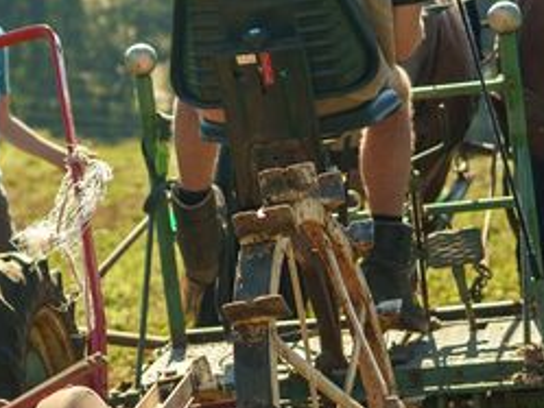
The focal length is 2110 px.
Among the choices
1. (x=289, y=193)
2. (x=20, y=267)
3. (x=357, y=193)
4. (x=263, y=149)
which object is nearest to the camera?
(x=289, y=193)

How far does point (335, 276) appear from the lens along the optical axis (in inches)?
197

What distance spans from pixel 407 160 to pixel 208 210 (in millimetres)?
642

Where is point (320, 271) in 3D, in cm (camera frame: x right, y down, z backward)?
(12, 18, -550)

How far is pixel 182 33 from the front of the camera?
5913 mm

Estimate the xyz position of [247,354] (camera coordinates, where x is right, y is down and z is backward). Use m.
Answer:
(-0.05, 0.31, -4.30)

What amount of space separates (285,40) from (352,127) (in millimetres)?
426

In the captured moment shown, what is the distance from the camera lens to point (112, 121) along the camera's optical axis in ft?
239

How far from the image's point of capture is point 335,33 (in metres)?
5.85

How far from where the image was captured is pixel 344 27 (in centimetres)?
585

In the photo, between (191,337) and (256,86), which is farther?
(191,337)

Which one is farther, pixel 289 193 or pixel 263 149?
pixel 263 149

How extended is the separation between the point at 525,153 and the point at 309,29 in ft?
3.87

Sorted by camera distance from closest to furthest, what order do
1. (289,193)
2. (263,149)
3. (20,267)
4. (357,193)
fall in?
1. (289,193)
2. (263,149)
3. (20,267)
4. (357,193)

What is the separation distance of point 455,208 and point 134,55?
1.17 meters

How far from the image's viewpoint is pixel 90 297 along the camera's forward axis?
635 centimetres

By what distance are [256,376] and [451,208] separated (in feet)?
9.26

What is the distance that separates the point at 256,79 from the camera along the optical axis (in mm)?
5803

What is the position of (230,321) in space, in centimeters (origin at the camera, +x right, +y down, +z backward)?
(-8, 24, -428)

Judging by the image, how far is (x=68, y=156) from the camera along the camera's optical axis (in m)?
7.04

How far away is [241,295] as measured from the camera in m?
4.42

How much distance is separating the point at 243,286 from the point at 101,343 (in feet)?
6.39

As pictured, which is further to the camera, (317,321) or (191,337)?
(191,337)
